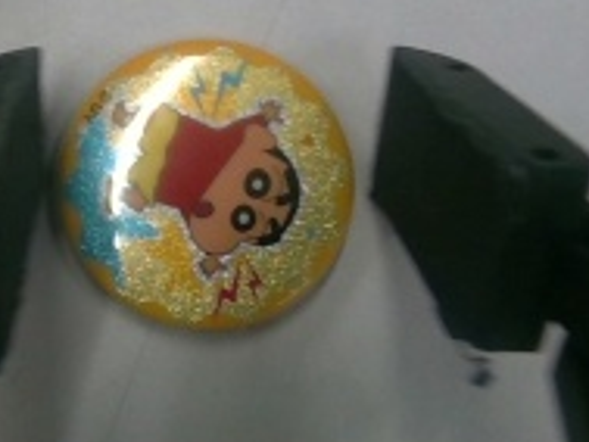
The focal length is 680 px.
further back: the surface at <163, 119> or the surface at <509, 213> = The surface at <163, 119>.
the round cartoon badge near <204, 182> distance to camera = 3.9 inches.
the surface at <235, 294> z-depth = 3.8 inches.
